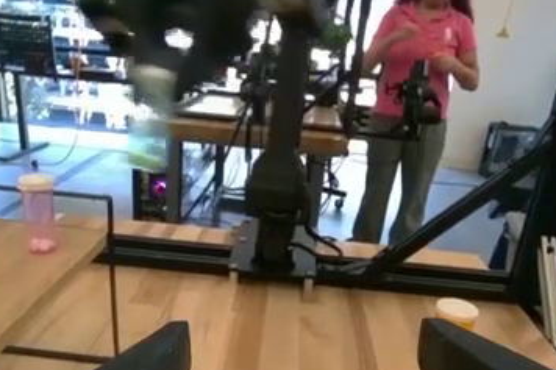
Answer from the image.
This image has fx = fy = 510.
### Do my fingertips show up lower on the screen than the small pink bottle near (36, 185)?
yes

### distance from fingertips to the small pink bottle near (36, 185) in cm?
35.5 centimetres

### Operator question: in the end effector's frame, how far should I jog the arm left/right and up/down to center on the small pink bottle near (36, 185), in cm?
18.8 centimetres to the left; 2.9 centimetres down

